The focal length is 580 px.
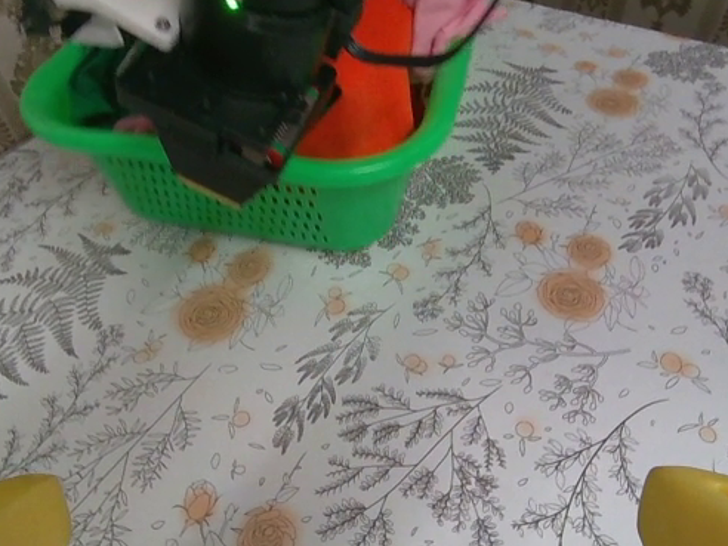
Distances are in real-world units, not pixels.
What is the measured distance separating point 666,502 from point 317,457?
0.221m

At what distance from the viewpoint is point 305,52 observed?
0.689 feet

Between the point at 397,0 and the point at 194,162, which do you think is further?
the point at 397,0

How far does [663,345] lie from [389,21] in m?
0.239

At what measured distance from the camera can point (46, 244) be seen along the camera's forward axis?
400 millimetres

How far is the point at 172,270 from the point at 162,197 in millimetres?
49

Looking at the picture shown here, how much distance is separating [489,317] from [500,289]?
0.023m

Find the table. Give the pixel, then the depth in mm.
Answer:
(528, 376), 315 mm

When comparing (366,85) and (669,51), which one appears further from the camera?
(669,51)

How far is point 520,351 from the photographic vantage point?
0.327 m

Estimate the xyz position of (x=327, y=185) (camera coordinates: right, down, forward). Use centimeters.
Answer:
(-1.9, -4.4, 29.2)

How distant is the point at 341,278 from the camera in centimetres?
36.8

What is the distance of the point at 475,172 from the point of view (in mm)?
431

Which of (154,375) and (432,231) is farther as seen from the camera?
(432,231)

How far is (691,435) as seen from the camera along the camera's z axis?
0.949 feet

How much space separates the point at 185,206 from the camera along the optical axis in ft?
1.198

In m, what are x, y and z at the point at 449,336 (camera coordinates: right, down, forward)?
(0.049, 0.037, 0.335)

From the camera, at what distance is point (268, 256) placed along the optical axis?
38.3cm
